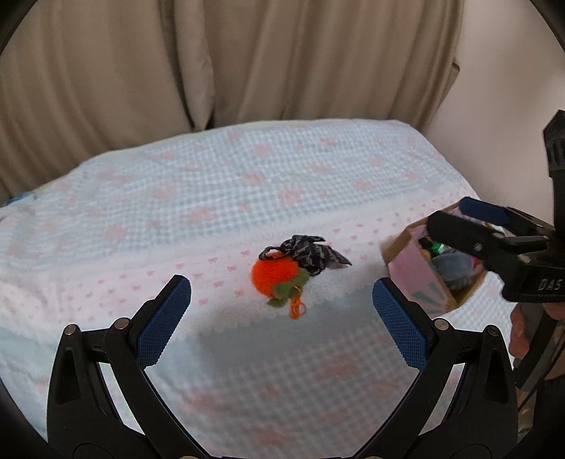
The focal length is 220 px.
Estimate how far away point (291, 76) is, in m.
0.655
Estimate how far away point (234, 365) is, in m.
0.258
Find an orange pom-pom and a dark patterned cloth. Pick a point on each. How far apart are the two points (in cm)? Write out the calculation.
Orange pom-pom: pixel (267, 273), depth ~ 31.4 cm
Dark patterned cloth: pixel (310, 255), depth ~ 34.4 cm
Offset in the image plane ~ 7.0 cm
Depth offset = 34.4 - 31.4 = 3.0 cm
Distance = sqrt(offset in the image plane**2 + depth offset**2) = sqrt(7.0**2 + 3.0**2) = 7.6 cm
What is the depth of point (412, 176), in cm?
58.8
